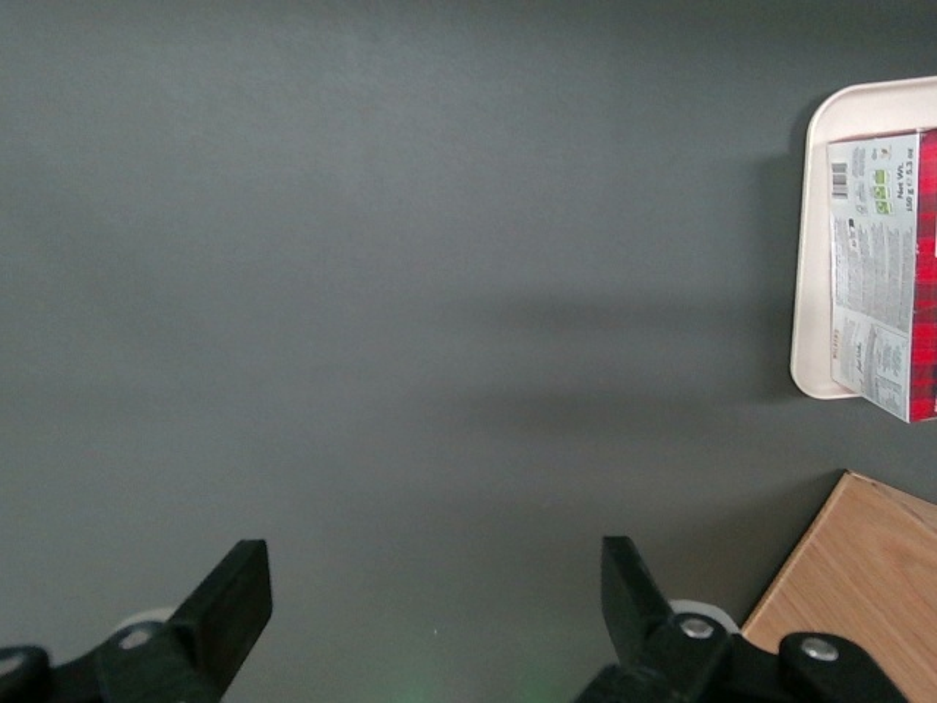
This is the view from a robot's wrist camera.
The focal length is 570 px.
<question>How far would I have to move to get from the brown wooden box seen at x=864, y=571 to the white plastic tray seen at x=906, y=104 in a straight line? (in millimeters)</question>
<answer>389 mm</answer>
